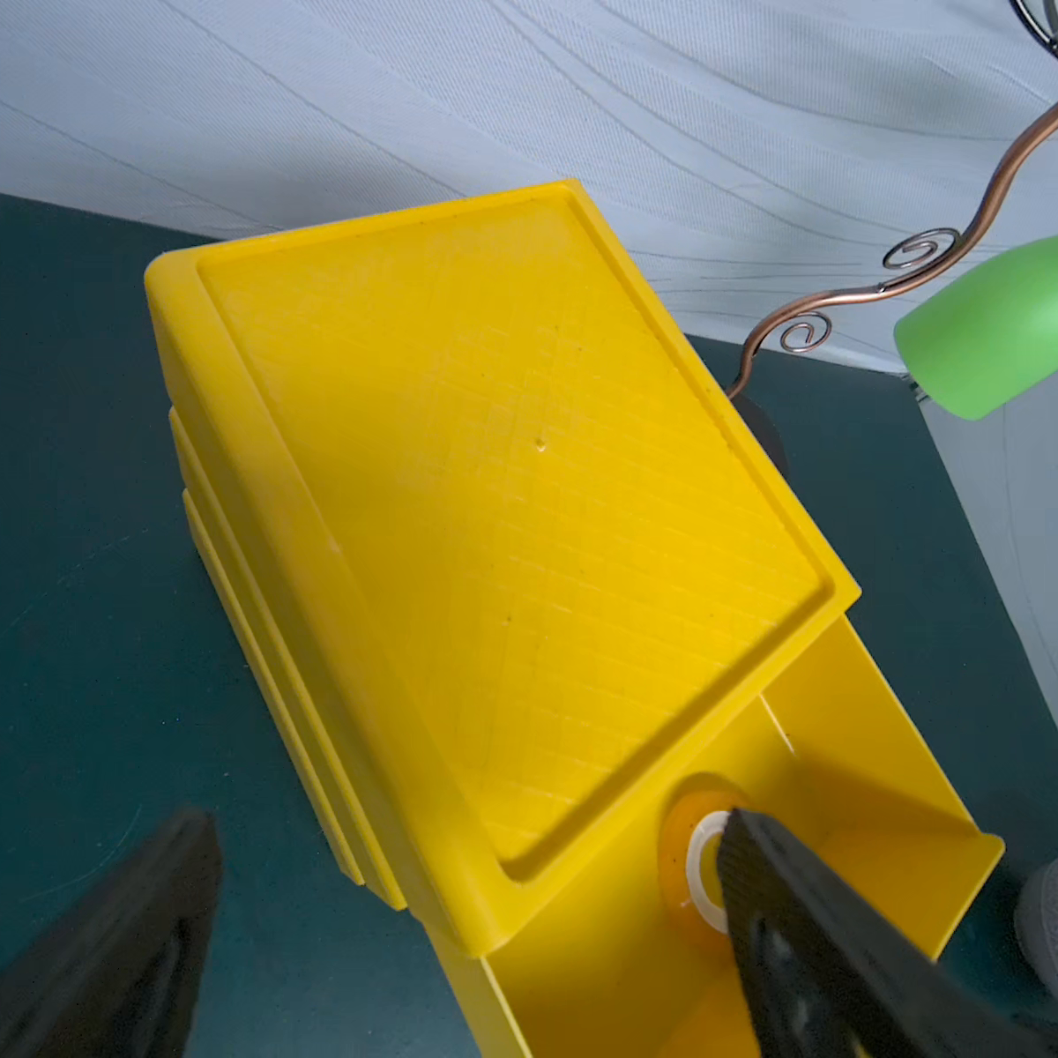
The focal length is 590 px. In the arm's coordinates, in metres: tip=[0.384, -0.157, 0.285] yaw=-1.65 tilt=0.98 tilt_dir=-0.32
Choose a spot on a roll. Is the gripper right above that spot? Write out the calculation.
Roll: pixel (687, 843)
Spot straight below the gripper: (396, 842)
Gap right in the image ≈ 0.126 m
Gap up in the image ≈ -0.002 m
Image right, in the arm's axes = (cos(yaw), sin(yaw)) = (cos(-1.65), sin(-1.65)) = (-0.079, -0.997)
Image up, in the arm's axes = (-sin(yaw), cos(yaw)) = (0.997, -0.079)
Move = gap right × image right + gap up × image up = 0.126 × (-0.079, -0.997) + (-0.002) × (0.997, -0.079) = (-0.012, -0.125) m
New position = tip + move = (0.384, -0.157) + (-0.012, -0.125) = (0.372, -0.282) m
Distance to move = √((-0.012)² + (-0.125)²) = 0.126 m
Lined up (within 0.02 m)? 0.126 ≥ 0.02, so no
